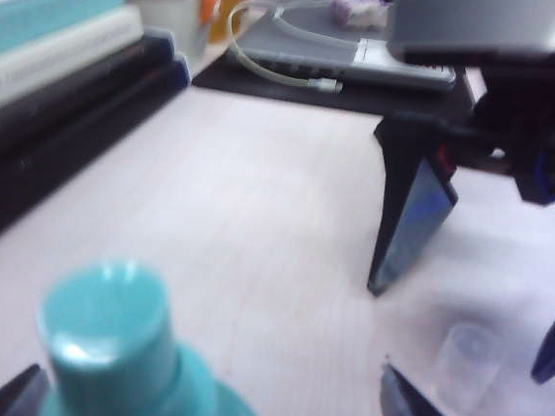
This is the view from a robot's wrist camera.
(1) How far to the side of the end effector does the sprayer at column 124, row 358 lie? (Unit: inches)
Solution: Left by 0.2 in.
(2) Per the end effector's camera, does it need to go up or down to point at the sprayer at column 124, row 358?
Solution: Up.
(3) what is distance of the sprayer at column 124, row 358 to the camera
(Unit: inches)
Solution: 1.9 in.
